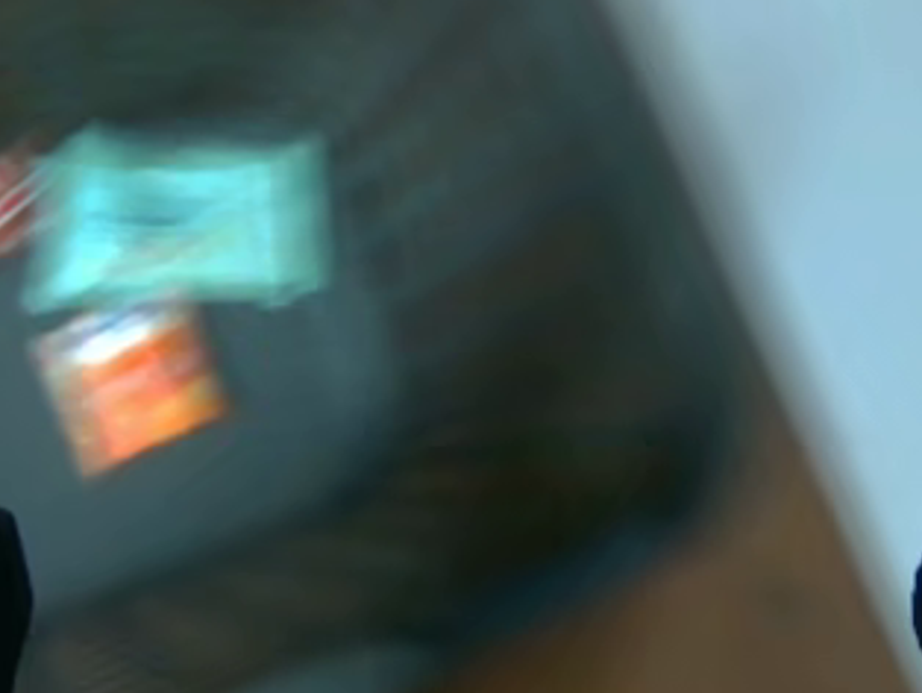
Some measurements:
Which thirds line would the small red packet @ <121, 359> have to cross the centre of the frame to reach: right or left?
Right

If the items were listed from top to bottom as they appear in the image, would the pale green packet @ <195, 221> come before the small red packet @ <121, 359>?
Yes

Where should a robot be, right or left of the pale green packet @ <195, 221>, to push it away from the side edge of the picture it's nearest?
Left

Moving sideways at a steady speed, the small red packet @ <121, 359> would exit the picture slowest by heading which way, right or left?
Right

